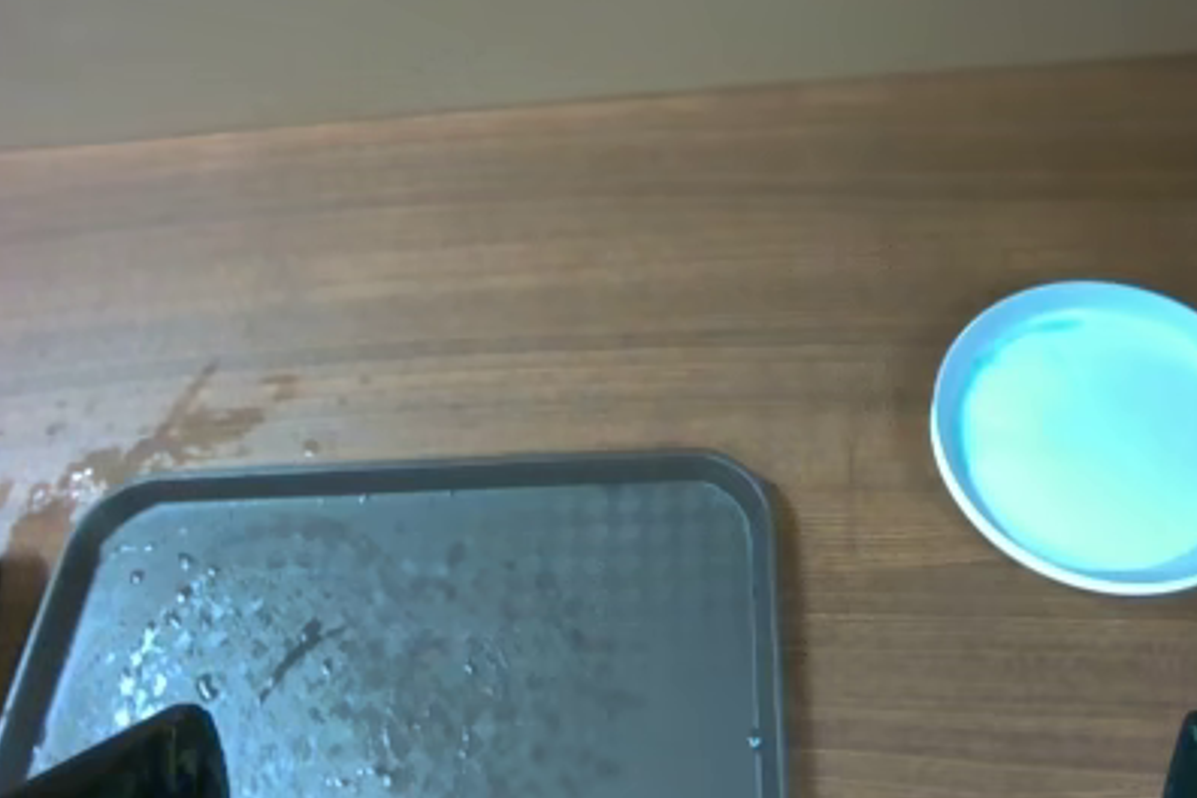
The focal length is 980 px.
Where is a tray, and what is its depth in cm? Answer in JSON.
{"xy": [509, 672], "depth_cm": 50.7}
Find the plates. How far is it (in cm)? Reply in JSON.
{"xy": [1113, 439], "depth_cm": 54.8}
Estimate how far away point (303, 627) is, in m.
0.530
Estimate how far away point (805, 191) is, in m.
0.672
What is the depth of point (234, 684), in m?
0.516
